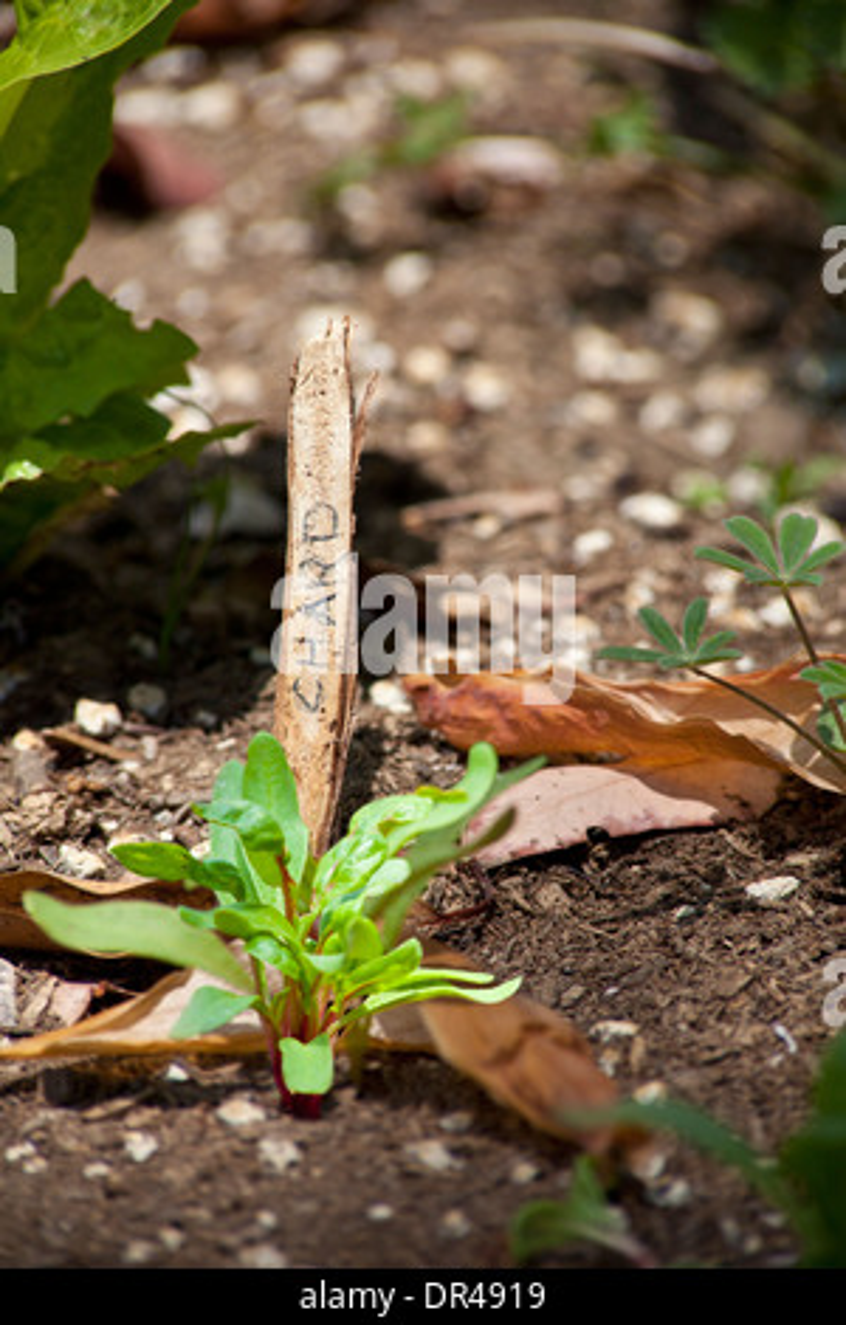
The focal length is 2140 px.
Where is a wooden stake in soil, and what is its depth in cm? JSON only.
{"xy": [320, 579], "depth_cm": 60.2}
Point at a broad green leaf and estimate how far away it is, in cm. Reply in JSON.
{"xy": [133, 934], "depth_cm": 51.1}
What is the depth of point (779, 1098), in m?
0.520
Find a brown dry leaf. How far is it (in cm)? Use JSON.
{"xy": [618, 804], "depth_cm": 61.5}
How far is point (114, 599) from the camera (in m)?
0.735
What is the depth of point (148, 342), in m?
0.668
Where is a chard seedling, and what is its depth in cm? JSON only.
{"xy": [300, 909], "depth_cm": 55.2}
